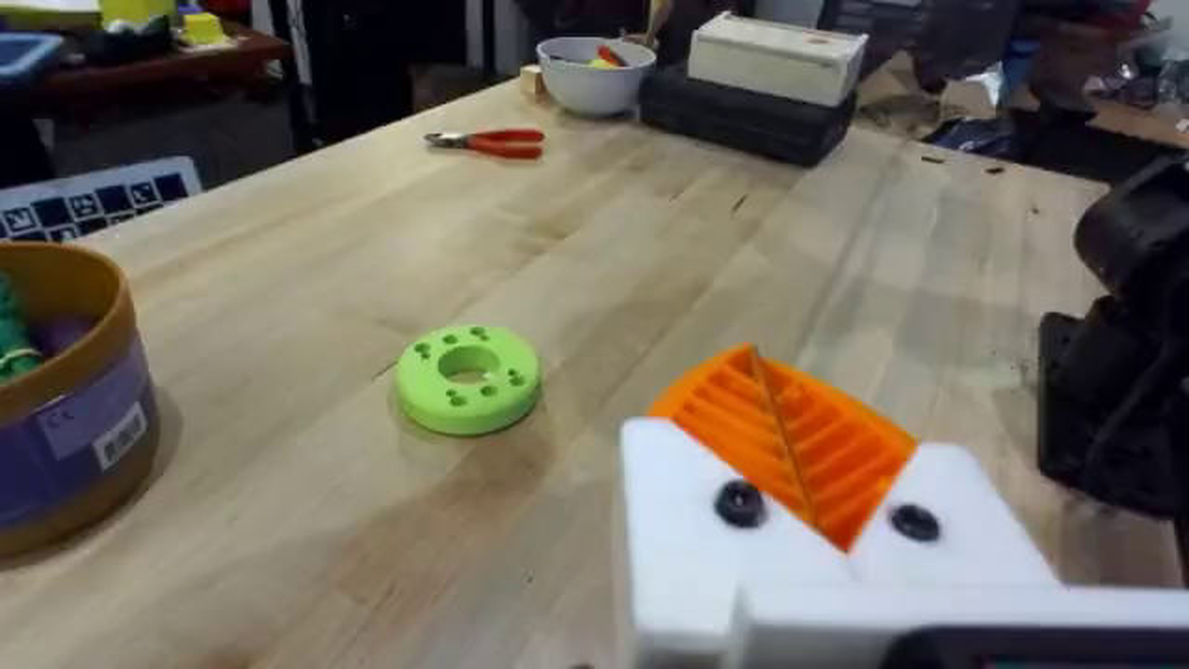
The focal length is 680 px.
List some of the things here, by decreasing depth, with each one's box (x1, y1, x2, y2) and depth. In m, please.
small wooden block: [518, 65, 546, 98], 0.926 m
white bowl: [537, 37, 656, 117], 0.830 m
red handled pliers: [425, 128, 544, 160], 0.775 m
black case: [639, 65, 856, 167], 0.769 m
white box: [687, 13, 868, 108], 0.765 m
black mechanical device: [1039, 154, 1189, 518], 0.432 m
green plastic ring: [394, 325, 541, 437], 0.430 m
brown plastic tub: [0, 243, 160, 558], 0.298 m

